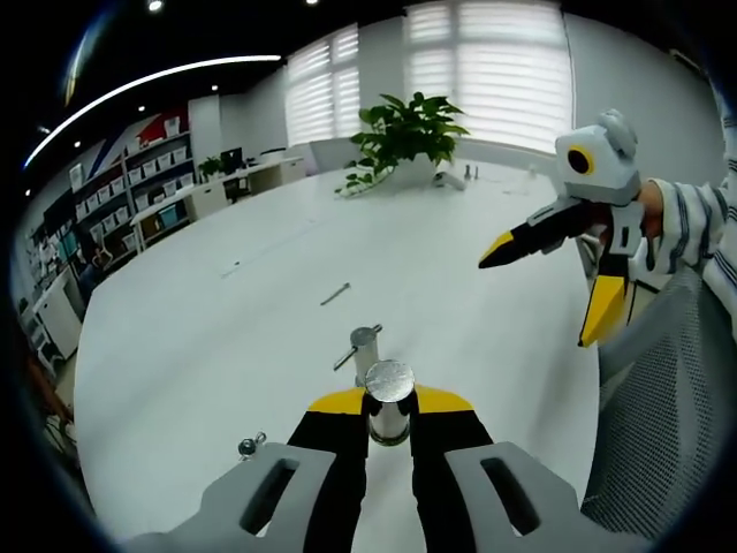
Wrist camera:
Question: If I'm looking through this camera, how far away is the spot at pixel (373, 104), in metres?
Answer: Looks like 2.33 metres.

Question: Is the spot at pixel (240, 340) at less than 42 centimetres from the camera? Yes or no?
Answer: Yes

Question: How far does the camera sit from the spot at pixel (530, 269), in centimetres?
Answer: The camera is 36 centimetres from the spot at pixel (530, 269).

